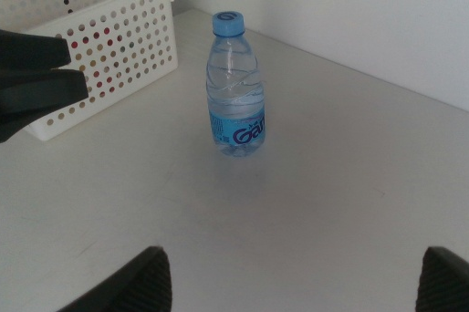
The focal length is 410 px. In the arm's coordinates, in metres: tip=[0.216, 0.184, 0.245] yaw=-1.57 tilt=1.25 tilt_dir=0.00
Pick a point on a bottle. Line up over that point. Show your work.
Bottle: pixel (235, 87)
Spot straight below the gripper: below the image
Offset right in the image ≈ -0.051 m
Offset up in the image ≈ 0.323 m
Image right, in the arm's axes = (cos(yaw), sin(yaw)) = (cos(-1.57), sin(-1.57)) = (0.001, -1.000)
Image up, in the arm's axes = (-sin(yaw), cos(yaw)) = (1.000, 0.001)
Move = offset right × image right + offset up × image up = -0.051 × (0.001, -1.000) + 0.323 × (1.000, 0.001) = (0.323, 0.051) m
Target = tip + move = (0.216, 0.184) + (0.323, 0.051) = (0.539, 0.235) m
Distance to move = √(0.323² + 0.051²) = 0.327 m
Already lined up (within 0.02 m)? 0.327 ≥ 0.02, so no
